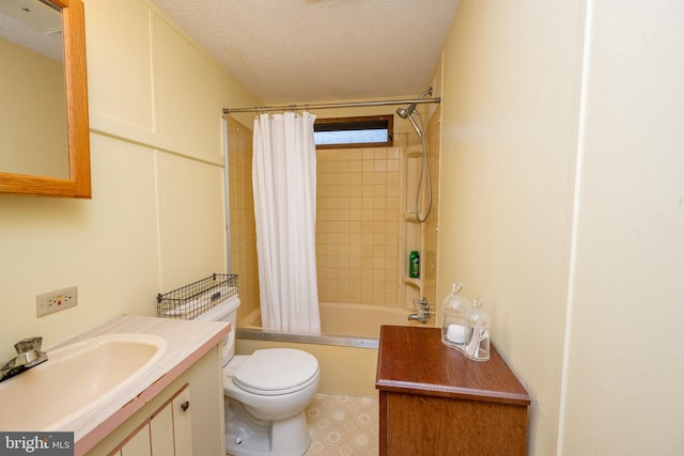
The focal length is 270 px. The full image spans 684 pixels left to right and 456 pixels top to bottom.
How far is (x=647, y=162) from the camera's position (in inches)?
14.9

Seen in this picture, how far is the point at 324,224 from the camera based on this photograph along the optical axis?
2.85 m

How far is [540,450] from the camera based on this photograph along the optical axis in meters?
0.63

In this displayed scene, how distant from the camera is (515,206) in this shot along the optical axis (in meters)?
0.76

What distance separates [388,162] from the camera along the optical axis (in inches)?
105

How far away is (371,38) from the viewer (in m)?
1.58

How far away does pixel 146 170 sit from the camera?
1317mm

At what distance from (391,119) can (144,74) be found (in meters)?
1.88

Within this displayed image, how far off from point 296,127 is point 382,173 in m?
1.07

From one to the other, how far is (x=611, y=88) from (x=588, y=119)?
6 centimetres

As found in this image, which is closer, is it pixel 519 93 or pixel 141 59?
pixel 519 93

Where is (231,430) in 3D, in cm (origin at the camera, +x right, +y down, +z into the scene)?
(-61, 112, 148)

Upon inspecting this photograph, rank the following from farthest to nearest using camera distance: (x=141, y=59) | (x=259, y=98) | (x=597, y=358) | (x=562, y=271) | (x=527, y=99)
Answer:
(x=259, y=98) > (x=141, y=59) > (x=527, y=99) > (x=562, y=271) > (x=597, y=358)

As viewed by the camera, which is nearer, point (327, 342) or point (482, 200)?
point (482, 200)

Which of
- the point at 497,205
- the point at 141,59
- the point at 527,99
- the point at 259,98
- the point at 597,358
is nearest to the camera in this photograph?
the point at 597,358

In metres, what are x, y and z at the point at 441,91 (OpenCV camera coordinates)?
(0.63, -0.87, 1.70)

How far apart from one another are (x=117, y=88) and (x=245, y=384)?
1477 millimetres

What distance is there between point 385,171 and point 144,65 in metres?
1.96

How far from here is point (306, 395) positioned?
4.41 feet

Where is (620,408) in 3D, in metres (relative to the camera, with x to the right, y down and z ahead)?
(0.43, 0.28, 0.42)

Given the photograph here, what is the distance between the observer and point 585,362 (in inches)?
19.4

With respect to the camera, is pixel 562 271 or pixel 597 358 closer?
pixel 597 358

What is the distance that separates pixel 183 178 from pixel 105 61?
0.61 metres
